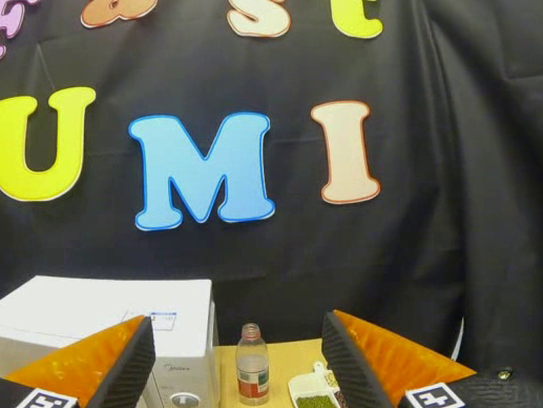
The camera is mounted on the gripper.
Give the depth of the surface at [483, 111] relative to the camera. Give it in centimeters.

Around 76.9 centimeters.

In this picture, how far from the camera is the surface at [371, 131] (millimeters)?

Around 871 millimeters.

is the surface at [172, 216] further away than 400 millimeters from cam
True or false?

True.

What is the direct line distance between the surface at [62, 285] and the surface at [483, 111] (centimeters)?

Around 112.7 centimeters.

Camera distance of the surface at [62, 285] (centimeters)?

Around 55.8 centimeters.

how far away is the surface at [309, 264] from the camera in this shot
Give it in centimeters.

Around 83.2 centimeters.

